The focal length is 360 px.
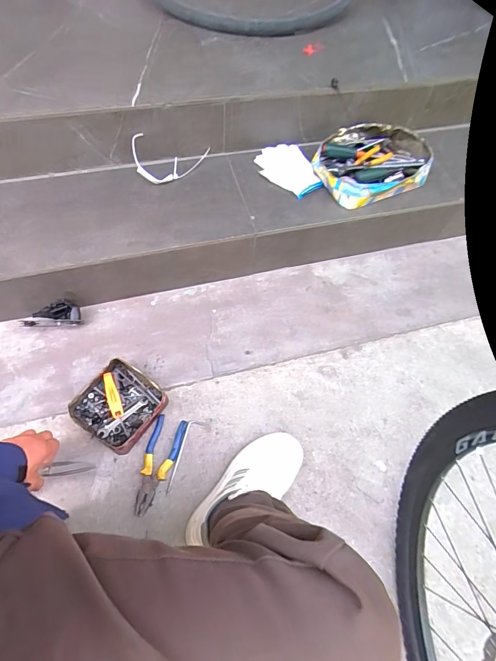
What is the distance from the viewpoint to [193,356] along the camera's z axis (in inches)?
33.87

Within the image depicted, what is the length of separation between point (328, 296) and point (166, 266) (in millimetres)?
427

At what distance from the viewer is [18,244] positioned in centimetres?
80.3

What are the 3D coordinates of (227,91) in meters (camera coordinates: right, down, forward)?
(-0.049, -0.573, 0.866)

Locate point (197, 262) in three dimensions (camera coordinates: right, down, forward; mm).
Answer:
(-121, -162, 867)

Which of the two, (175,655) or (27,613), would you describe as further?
(27,613)

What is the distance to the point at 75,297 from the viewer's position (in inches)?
35.10

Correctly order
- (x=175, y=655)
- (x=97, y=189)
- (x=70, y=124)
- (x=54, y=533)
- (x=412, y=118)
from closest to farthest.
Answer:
(x=175, y=655)
(x=54, y=533)
(x=70, y=124)
(x=97, y=189)
(x=412, y=118)

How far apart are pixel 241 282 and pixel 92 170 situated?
0.47m

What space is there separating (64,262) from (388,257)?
0.84m

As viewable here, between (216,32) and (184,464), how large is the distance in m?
1.04

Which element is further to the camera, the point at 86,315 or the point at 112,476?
the point at 86,315

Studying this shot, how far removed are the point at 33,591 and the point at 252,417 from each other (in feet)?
1.83

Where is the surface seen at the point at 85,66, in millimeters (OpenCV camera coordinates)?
(-376, -609, 837)

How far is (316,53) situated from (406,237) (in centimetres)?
52.6

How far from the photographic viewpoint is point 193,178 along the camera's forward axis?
3.065 feet

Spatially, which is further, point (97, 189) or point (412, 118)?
point (412, 118)

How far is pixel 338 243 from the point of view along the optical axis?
38.19 inches

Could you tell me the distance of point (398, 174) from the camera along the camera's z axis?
0.92m

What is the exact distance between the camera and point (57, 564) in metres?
0.28

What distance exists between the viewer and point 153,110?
81.7 cm

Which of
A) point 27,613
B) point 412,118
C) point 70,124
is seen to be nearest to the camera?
point 27,613

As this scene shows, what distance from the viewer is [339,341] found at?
896 mm
